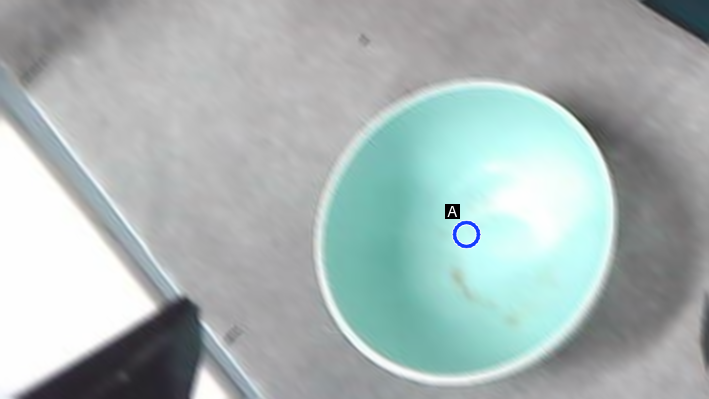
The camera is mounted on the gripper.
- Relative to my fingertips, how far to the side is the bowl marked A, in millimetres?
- 6 millimeters right.
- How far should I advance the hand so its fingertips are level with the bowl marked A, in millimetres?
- 240 millimeters.
